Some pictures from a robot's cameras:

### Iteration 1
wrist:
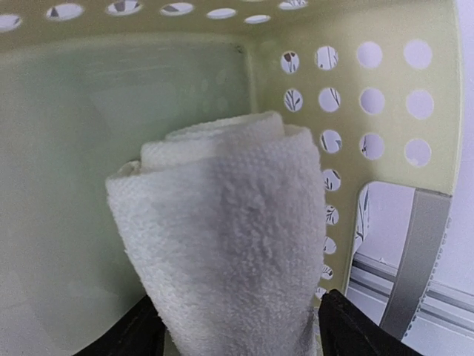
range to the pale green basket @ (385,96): 6.3 cm
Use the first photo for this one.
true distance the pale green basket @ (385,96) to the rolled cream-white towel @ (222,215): 5.7 cm

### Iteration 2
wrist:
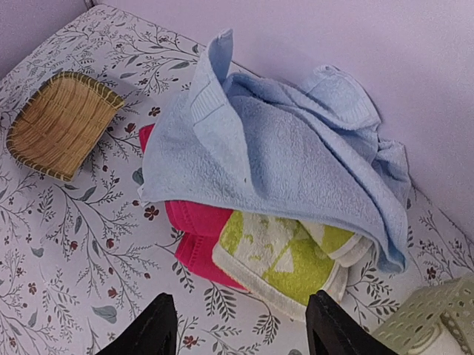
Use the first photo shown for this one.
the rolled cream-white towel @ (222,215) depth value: 5.7 cm
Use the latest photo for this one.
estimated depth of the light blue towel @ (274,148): 19.5 cm
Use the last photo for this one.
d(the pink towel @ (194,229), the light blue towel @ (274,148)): 9.3 cm
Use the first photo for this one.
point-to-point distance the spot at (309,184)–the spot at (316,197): 0.6 cm
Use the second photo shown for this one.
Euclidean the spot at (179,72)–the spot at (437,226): 41.5 cm
